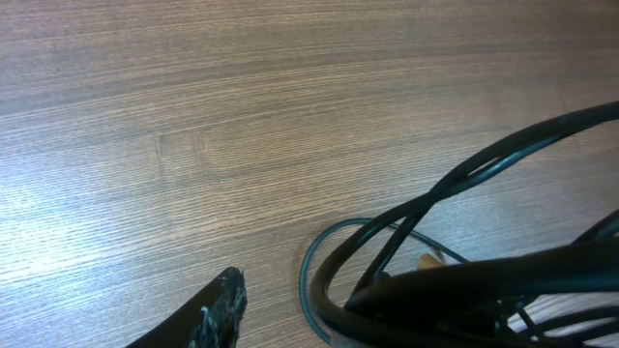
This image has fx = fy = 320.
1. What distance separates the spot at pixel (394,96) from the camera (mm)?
It's about 344 millimetres away.
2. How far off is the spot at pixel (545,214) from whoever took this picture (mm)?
353 millimetres.
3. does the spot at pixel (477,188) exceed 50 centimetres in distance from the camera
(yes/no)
no
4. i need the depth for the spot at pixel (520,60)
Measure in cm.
Roughly 39.8 centimetres from the viewpoint.
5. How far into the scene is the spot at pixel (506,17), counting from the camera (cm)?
About 41.0 centimetres from the camera.
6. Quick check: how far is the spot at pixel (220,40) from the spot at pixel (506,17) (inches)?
Straight line: 14.6 inches.
